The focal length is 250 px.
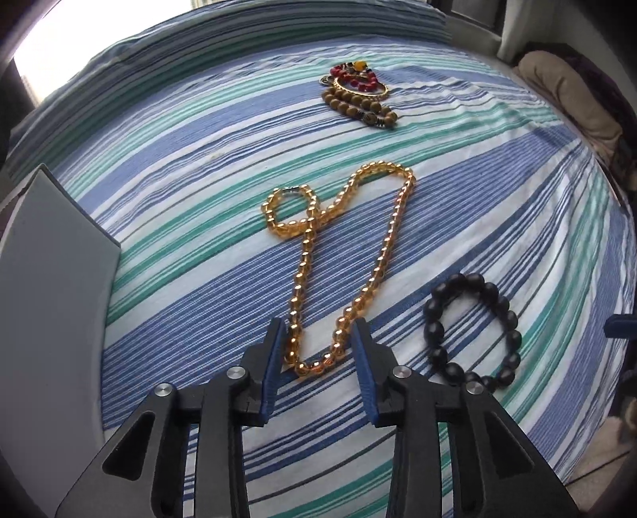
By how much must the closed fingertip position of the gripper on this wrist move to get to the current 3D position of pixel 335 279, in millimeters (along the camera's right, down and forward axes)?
(10, -25, 5)

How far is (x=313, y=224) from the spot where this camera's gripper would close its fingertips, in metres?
0.061

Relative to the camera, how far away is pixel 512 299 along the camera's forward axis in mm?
126

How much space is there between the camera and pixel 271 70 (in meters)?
0.270

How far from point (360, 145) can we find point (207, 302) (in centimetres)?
16.5

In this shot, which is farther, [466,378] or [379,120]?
[379,120]

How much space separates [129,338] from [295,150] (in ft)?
0.610

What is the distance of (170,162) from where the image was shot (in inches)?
7.32

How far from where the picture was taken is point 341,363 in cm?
11.7

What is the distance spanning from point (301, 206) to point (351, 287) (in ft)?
0.208

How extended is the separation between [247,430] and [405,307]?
10.8 centimetres

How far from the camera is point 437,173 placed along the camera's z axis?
17.3 cm

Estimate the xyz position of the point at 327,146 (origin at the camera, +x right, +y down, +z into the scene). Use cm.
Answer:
(0.9, -9.6, 18.5)

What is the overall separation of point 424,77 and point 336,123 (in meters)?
0.223

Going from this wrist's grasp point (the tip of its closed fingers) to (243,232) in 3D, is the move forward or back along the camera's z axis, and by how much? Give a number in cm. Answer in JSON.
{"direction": "forward", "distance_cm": 2.0}

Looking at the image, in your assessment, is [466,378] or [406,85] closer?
[466,378]

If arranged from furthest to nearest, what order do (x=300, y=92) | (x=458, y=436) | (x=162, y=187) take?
(x=300, y=92) > (x=162, y=187) > (x=458, y=436)

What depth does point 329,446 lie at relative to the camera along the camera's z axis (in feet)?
0.319

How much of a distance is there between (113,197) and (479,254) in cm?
31.9

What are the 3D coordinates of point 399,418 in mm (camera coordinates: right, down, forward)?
(27, 50, 64)

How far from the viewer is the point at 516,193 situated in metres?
0.167

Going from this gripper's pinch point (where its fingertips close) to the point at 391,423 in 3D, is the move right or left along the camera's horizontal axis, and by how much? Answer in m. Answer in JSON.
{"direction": "right", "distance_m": 0.024}

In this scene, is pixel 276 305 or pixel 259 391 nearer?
pixel 259 391

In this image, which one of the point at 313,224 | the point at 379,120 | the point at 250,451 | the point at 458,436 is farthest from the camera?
the point at 379,120

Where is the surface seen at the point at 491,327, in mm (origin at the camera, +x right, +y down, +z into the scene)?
(109, 40, 120)

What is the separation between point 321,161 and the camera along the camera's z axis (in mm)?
177

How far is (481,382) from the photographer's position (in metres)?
0.103
